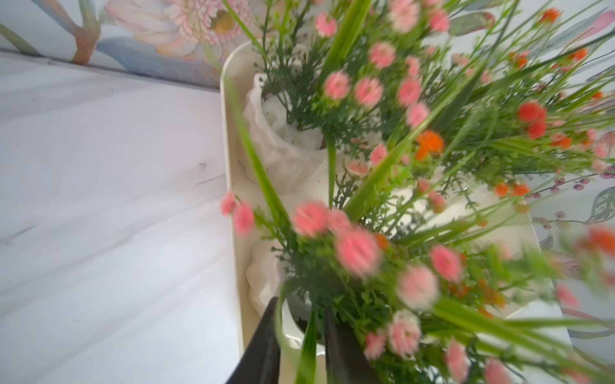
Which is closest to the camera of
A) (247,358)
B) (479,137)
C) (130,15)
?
(247,358)

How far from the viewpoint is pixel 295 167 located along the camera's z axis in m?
0.17

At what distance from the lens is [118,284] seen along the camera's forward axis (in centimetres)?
16.0

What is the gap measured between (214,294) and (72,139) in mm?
161

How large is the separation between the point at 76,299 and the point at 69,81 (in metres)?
0.16

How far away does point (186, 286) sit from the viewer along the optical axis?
176 mm

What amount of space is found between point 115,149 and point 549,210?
743 mm

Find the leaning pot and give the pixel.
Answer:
(262, 283)

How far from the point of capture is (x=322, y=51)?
11.1 centimetres

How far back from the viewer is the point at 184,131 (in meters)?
0.20

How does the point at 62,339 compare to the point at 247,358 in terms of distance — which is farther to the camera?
the point at 62,339

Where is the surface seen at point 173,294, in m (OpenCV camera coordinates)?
(-0.105, 0.080, 0.172)

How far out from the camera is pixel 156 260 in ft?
0.57

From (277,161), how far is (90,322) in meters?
0.17

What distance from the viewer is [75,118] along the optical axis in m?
0.17

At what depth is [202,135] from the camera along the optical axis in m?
0.21

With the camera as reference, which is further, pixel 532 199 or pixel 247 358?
pixel 532 199

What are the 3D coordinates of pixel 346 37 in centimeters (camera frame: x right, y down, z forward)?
(1.8, -6.1, 9.4)
